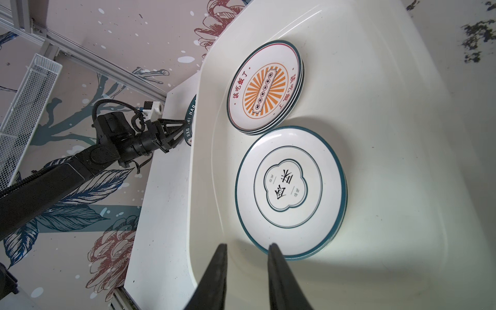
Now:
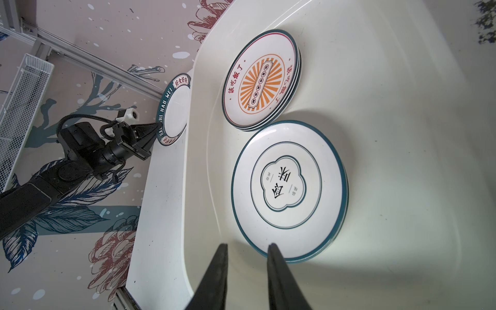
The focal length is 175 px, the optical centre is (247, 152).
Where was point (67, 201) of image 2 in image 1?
[68, 199]
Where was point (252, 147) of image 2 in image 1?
[256, 150]
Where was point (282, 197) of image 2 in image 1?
[284, 198]
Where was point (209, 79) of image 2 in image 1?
[214, 84]
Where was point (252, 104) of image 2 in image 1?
[256, 109]
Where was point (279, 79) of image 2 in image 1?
[283, 87]
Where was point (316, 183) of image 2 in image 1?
[317, 185]
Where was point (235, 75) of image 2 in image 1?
[240, 81]
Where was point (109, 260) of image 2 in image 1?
[108, 260]
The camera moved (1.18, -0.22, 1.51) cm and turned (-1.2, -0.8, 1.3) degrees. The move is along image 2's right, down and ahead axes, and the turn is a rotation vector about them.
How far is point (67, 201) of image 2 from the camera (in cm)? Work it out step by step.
Same point in image 1: (68, 199)
Lens distortion: small
Without the rotation = (68, 199) rotated by (1.2, 0.8, -1.3) degrees = (75, 198)
Parallax in x = 75 − 67 = 8 px, too small to triangulate
Estimated depth ≈ 55.9 cm
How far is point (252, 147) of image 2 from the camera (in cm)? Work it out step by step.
Same point in image 1: (256, 150)
Lens distortion: small
Without the rotation = (256, 150) rotated by (1.2, 0.8, -1.3) degrees = (258, 146)
Parallax in x = 258 − 252 = 6 px, too small to triangulate
Estimated depth ≈ 30.8 cm
